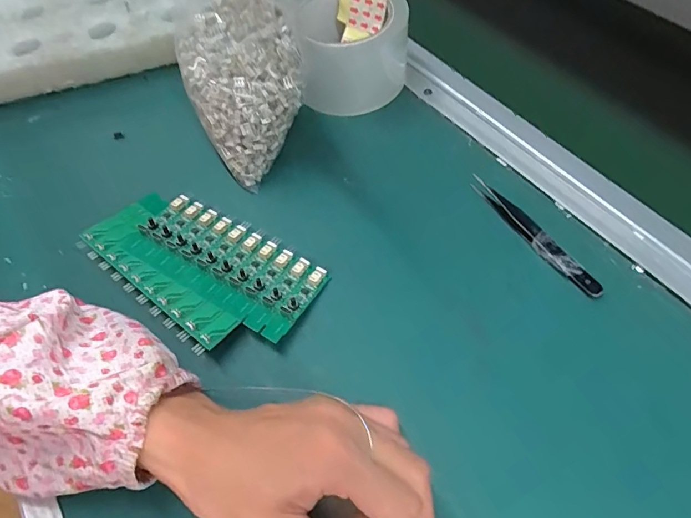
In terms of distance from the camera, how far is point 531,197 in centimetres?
33.0

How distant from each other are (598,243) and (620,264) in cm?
2.0

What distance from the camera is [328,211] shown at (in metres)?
0.409

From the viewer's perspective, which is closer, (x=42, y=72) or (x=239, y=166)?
(x=239, y=166)

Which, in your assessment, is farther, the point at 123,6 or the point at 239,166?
the point at 123,6

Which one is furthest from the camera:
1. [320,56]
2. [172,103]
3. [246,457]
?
[172,103]

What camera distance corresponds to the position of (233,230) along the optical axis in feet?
1.055

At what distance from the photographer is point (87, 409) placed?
0.199 m

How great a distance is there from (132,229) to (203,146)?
0.139 m

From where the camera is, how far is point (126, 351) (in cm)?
24.1

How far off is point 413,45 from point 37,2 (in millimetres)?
380

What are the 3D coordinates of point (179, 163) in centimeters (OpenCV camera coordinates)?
(-16.6, -9.5, 44.5)

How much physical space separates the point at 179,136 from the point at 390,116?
197mm

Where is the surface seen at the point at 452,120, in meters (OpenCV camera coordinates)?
(0.092, -0.120, 0.385)

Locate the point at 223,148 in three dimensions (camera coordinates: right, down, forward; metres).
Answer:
(-0.094, -0.085, 0.343)

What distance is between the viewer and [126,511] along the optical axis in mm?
232

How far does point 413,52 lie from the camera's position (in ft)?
1.332

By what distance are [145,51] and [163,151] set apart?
10.0 centimetres

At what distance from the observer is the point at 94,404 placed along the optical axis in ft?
0.660

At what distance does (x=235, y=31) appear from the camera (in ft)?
1.050

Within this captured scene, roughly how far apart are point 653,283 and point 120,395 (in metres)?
0.322

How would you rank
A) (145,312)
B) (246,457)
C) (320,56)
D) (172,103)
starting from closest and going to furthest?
(246,457) → (145,312) → (320,56) → (172,103)

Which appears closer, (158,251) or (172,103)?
(158,251)
